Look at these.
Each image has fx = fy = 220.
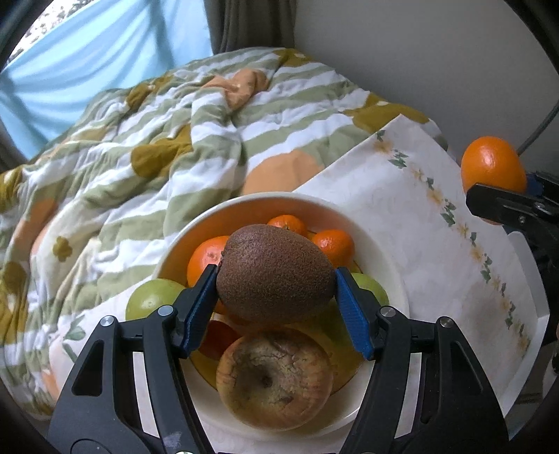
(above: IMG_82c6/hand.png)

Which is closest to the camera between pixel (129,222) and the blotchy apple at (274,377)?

blotchy apple at (274,377)

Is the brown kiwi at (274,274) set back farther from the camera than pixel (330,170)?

no

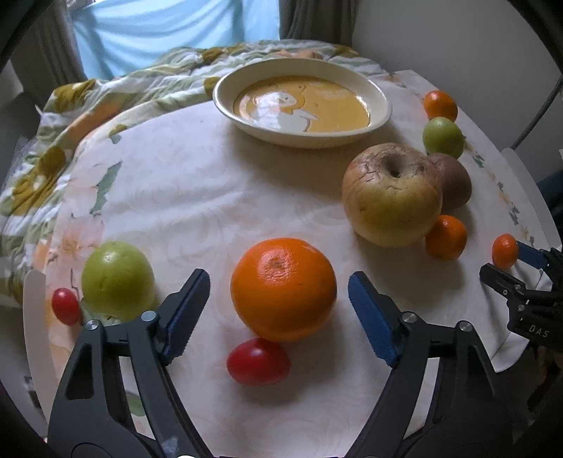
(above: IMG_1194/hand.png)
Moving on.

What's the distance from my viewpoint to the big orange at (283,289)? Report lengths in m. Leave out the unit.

0.092

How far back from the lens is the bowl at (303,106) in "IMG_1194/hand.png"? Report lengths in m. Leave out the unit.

0.231

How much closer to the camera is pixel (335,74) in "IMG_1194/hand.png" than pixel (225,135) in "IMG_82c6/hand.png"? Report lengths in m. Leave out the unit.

0.202

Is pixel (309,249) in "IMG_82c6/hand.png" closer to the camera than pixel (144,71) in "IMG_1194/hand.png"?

yes

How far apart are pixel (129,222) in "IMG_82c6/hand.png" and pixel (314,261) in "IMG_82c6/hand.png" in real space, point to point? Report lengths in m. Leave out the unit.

0.459

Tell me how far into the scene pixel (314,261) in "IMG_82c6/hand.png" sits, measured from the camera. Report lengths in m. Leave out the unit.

0.102

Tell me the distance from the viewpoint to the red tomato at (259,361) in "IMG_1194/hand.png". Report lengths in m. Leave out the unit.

0.093

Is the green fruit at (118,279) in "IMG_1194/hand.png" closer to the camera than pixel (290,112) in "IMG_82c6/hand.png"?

yes

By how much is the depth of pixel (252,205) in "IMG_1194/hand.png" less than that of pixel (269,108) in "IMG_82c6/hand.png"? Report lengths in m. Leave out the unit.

0.425

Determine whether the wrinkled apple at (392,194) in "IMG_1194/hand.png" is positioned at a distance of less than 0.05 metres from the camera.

no

